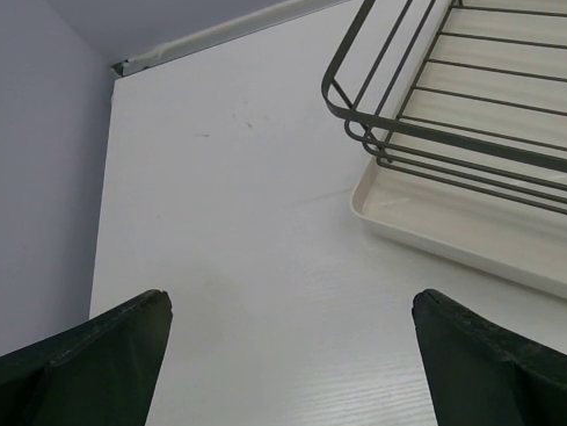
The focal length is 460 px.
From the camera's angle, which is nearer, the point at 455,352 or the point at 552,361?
the point at 552,361

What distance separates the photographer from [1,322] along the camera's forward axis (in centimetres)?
39.7

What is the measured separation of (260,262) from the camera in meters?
0.407

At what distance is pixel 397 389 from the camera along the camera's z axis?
12.55 inches

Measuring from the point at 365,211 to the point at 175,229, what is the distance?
197mm

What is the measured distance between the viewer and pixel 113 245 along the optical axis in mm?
479

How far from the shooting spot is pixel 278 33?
1.755ft

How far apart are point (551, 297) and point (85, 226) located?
0.463m

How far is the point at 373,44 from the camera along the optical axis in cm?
46.1

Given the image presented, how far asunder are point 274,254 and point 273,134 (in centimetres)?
13.3

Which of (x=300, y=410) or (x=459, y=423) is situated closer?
(x=459, y=423)

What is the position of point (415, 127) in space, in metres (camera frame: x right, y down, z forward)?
(0.074, -0.048, 0.255)

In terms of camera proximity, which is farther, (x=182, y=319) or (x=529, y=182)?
(x=182, y=319)

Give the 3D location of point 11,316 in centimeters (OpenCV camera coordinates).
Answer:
(-24.2, 9.2, 40.7)

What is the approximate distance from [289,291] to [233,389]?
0.092m

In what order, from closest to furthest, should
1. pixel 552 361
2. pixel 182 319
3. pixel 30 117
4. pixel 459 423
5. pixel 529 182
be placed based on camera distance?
1. pixel 552 361
2. pixel 459 423
3. pixel 529 182
4. pixel 182 319
5. pixel 30 117

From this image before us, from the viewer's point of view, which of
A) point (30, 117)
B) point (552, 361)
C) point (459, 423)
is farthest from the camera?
point (30, 117)

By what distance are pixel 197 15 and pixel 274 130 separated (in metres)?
0.219

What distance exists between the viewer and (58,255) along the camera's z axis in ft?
1.562

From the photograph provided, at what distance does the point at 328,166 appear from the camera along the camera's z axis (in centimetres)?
42.7

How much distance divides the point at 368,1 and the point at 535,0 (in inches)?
7.23

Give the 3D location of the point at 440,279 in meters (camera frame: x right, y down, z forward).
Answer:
(0.122, 0.051, 0.344)

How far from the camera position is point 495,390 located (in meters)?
0.081
